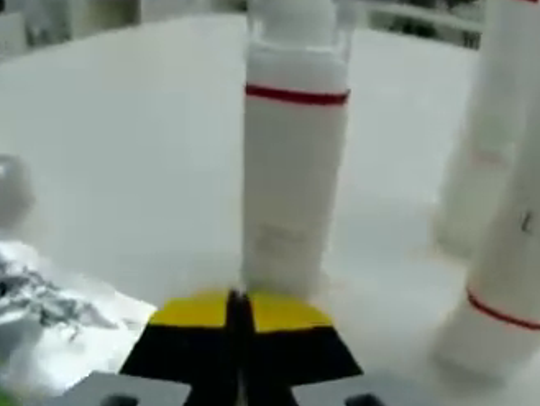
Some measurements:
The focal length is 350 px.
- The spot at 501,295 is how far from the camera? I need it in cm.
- 8.4 cm.
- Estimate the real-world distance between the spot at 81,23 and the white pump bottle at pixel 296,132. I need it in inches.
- 141.9 in.
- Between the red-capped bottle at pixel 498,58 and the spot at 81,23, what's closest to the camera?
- The red-capped bottle at pixel 498,58.
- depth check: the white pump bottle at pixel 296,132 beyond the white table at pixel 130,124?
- Nope.
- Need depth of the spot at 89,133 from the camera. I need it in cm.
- 25.3 cm.
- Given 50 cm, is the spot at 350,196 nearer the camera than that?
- Yep.
